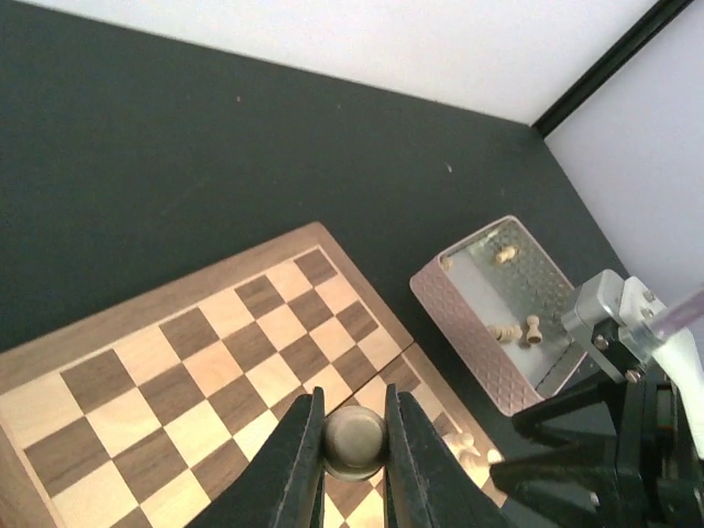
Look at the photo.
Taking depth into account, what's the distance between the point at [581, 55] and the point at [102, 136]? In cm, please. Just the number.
75.8
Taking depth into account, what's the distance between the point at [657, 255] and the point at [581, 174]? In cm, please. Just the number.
20.3
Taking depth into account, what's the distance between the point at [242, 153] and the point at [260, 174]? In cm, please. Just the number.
3.0
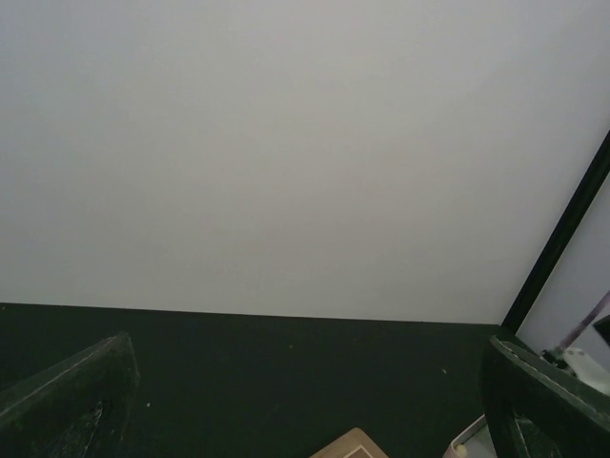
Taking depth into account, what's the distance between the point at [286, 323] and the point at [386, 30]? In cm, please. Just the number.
52.4
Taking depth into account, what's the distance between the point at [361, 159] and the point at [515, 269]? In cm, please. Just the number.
53.0
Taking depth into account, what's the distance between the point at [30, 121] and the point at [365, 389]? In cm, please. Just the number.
62.0
